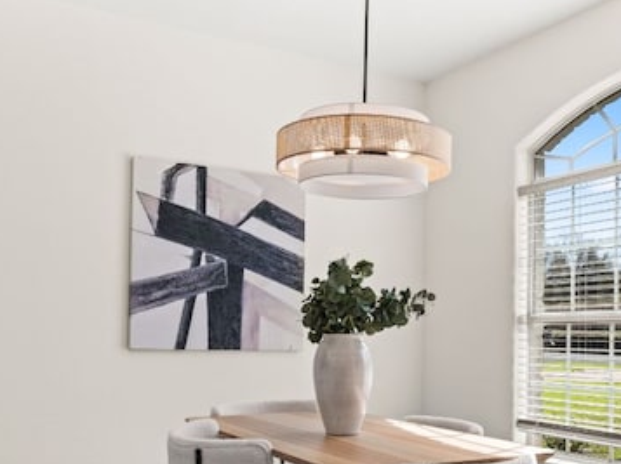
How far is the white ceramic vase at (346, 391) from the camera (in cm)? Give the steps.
Endpoints: (342, 333), (342, 436)
Real size ≈ 36.9 cm
Size in pixels = 436 - 333 = 103 px
Focal length ≈ 760 px
Distance from the camera = focal length × real size / size in pixels = 760 × 36.9 / 103 = 272.3 cm
